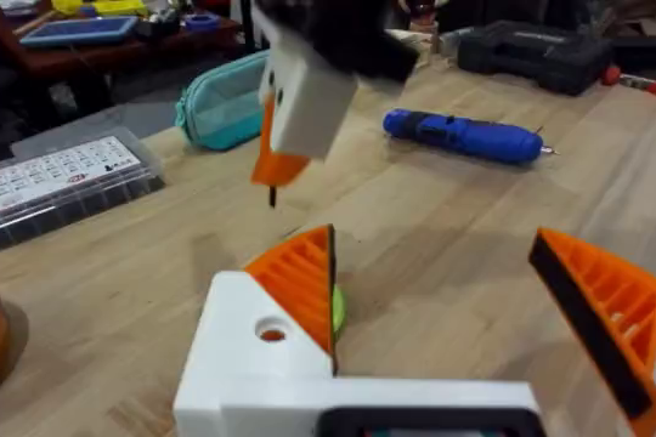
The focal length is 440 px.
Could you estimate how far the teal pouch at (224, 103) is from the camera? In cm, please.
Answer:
approx. 60 cm
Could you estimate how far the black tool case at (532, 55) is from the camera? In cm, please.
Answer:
approx. 77 cm
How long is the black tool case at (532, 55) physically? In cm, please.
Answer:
approx. 26 cm
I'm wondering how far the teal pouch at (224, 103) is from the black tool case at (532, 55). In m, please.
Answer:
approx. 0.54 m
